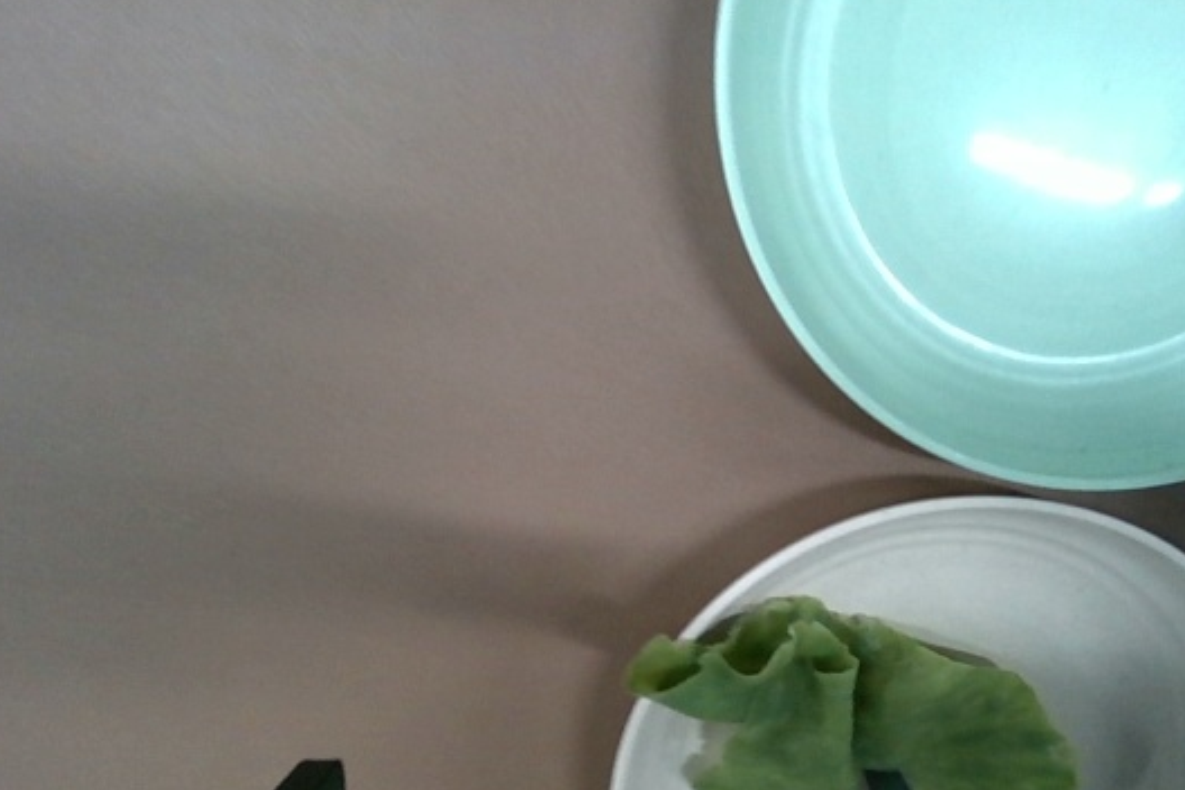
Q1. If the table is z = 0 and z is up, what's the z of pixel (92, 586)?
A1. 0.0 centimetres

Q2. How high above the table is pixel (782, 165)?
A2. 1.8 centimetres

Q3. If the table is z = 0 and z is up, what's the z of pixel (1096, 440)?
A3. 1.7 centimetres

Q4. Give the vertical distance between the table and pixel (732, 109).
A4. 2.5 centimetres

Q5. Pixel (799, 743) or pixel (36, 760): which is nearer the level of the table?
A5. pixel (36, 760)

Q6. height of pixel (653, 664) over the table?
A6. 3.4 centimetres

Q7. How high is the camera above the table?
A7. 23.8 centimetres

